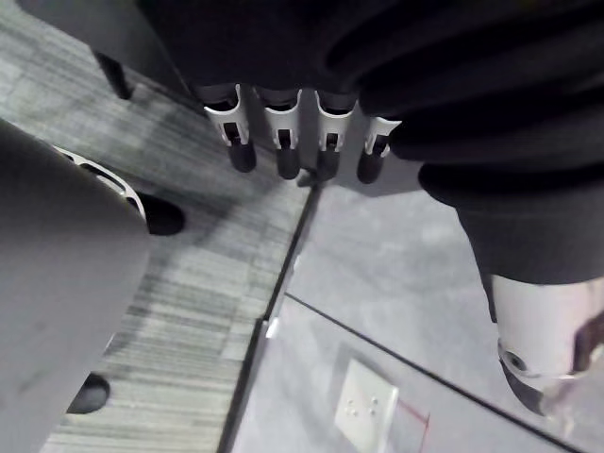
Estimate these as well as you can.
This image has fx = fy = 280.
* **pixel (272,304) camera distance:** 669 mm
* **pixel (521,231) depth (from camera):** 61 mm
* **camera range to pixel (77,53):** 518 mm
* **range to pixel (132,357):** 561 mm
* **extra depth of pixel (482,401) over pixel (15,348):** 124 mm
* **pixel (56,243) distance to camera:** 114 mm
* **pixel (132,357) / pixel (272,304) distance:** 296 mm
